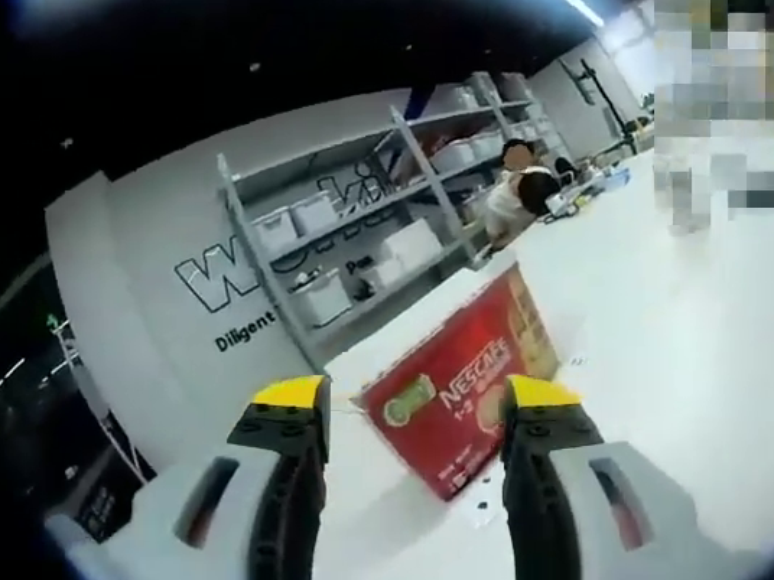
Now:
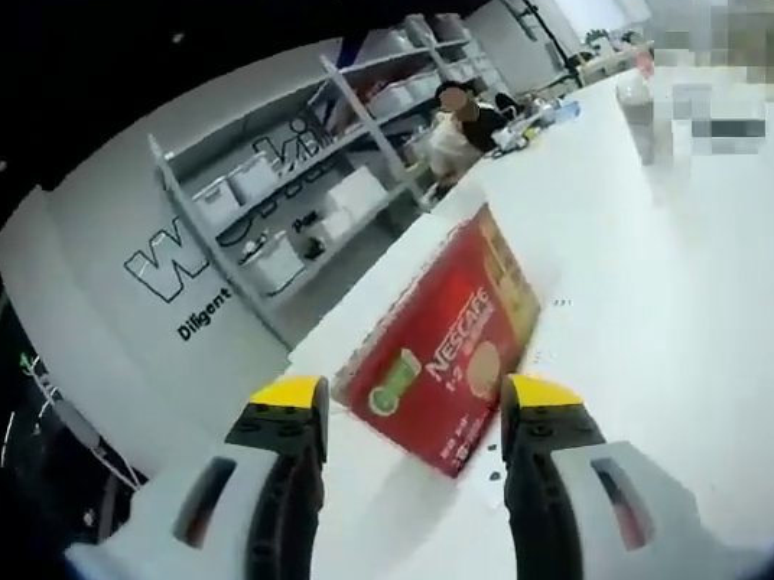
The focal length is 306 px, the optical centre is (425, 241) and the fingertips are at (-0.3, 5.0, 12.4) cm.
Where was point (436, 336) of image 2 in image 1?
[453, 370]
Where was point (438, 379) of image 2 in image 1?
[448, 407]
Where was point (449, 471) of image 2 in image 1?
[444, 493]
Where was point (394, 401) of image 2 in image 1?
[407, 416]
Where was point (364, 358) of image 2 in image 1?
[386, 375]
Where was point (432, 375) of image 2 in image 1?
[444, 402]
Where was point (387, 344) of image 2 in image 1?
[408, 367]
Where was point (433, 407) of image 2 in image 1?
[441, 431]
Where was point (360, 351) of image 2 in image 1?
[384, 371]
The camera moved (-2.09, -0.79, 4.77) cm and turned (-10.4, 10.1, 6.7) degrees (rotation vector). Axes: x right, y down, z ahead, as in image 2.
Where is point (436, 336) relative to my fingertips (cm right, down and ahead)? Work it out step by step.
Same point in image 1: (453, 370)
Lens distortion: too large to triangulate
Depth by eye ≈ 24.3 cm
Right of the camera ≈ 1.0 cm
Down from the camera ≈ 7.9 cm
Offset = (right, down, depth) − fingertips = (1.0, 7.9, 24.3) − (-0.3, 5.0, 12.4) = (1.3, 2.9, 11.9) cm
Would closing now pinch that exact spot? no
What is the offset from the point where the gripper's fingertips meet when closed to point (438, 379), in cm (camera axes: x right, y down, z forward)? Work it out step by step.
Same point in image 1: (448, 407)
Lens distortion: too large to triangulate
Depth by eye ≈ 23.6 cm
Right of the camera ≈ 1.1 cm
Down from the camera ≈ 11.5 cm
Offset = (right, down, depth) − fingertips = (1.1, 11.5, 23.6) − (-0.3, 5.0, 12.4) = (1.4, 6.5, 11.2) cm
Would closing now pinch that exact spot? no
